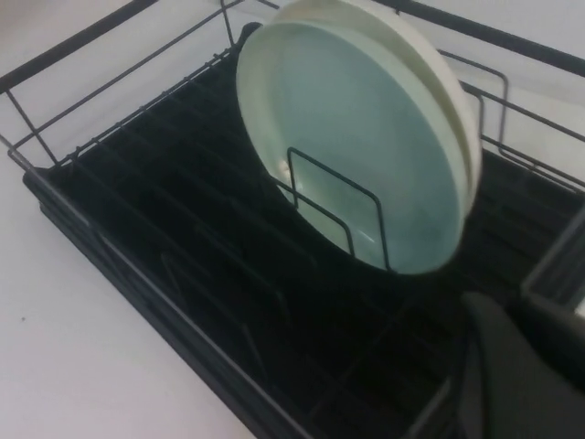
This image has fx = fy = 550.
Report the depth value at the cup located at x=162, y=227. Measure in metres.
Not found

